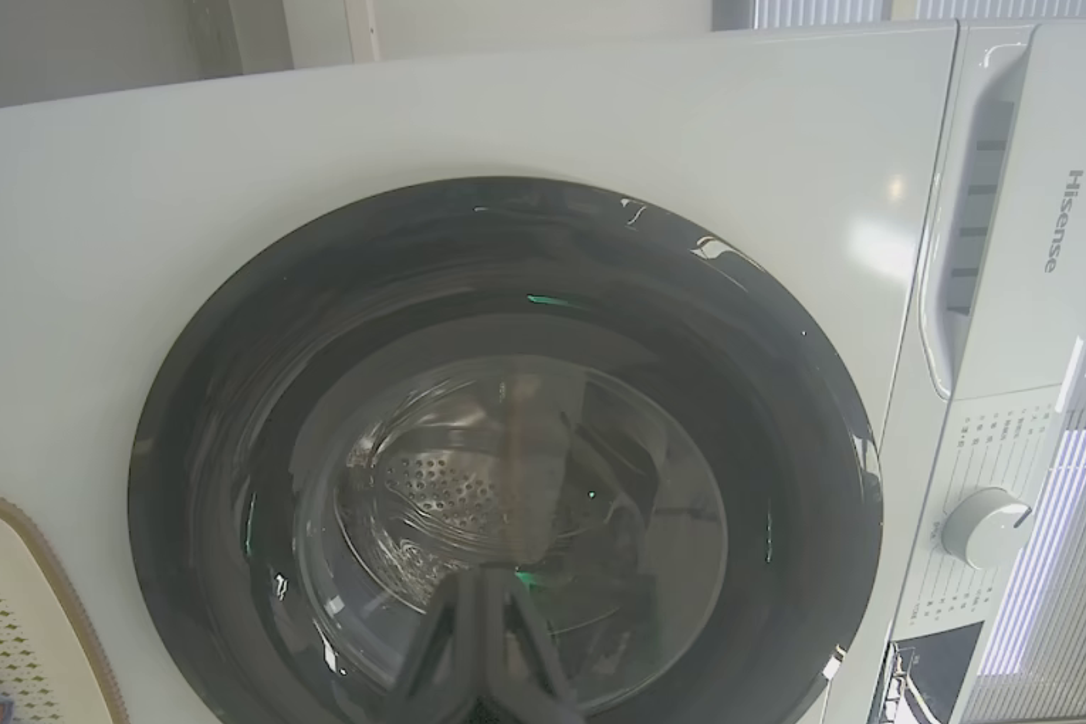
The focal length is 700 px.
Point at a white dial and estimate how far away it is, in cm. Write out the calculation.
Location: (984, 525)
Edges: (966, 562), (1009, 492)
Apparent size = √((1009 - 966)² + (562 - 492)²) = 82 px
True size ≈ 5.1 cm
Distance from the camera = focal length × true size / apparent size = 700 × 5.1 / 82 = 43.5 cm
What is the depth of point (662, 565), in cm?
49.2
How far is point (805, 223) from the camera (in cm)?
36.3
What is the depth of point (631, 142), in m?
0.349
